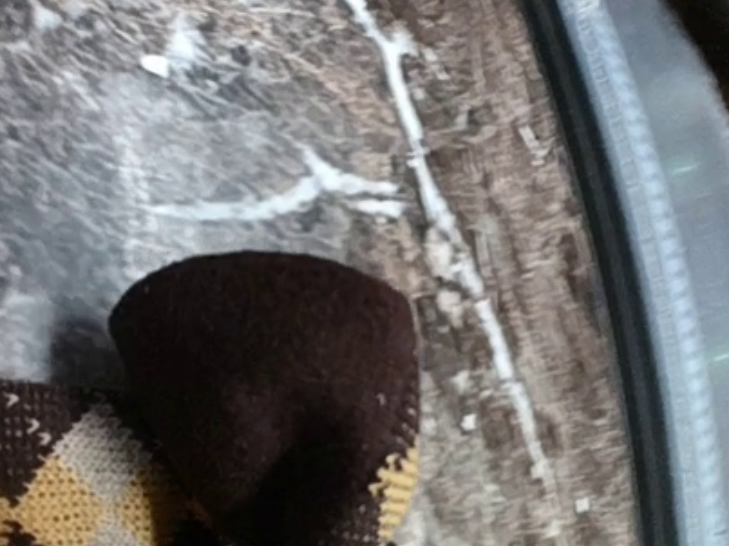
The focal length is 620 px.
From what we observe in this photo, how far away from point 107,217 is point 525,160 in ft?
0.513

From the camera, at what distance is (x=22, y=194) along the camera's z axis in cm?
9.1

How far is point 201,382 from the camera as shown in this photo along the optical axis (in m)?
0.078

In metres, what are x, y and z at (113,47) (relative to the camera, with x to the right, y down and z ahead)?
(-0.048, -0.043, 0.108)

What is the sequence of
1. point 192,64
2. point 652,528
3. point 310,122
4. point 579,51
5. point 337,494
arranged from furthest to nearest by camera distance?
point 579,51 > point 652,528 > point 310,122 > point 192,64 > point 337,494

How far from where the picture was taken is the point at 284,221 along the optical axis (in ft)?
0.426

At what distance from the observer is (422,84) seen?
18.0 centimetres

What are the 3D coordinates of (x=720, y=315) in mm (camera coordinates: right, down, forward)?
(239, 31, 371)

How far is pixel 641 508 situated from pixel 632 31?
30.9 cm

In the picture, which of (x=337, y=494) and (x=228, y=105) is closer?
(x=337, y=494)

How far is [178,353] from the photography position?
0.079 m

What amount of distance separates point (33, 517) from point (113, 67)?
82 millimetres

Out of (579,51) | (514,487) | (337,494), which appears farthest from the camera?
(579,51)

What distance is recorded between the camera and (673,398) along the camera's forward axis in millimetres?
268

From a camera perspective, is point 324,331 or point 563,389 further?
point 563,389

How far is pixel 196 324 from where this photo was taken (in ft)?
0.260

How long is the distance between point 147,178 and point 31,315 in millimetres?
34

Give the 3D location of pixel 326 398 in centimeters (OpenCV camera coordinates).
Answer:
(-0.5, 1.6, 7.9)

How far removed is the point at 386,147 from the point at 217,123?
51mm

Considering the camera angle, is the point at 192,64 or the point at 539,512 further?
the point at 539,512

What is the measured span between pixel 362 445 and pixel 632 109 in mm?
307

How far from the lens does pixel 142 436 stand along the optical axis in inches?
3.43

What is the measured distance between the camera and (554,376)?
0.196m
